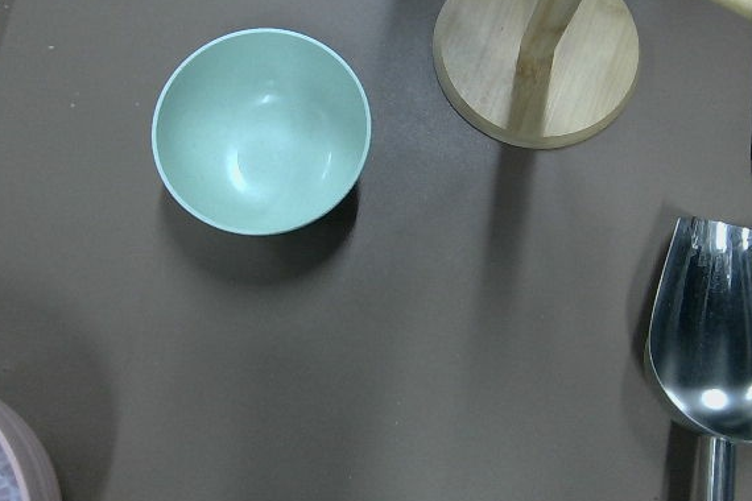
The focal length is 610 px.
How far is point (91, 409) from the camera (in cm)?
39.0
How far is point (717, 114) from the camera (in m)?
0.439
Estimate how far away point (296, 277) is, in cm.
41.0
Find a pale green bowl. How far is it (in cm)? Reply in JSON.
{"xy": [260, 133], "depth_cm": 42.3}
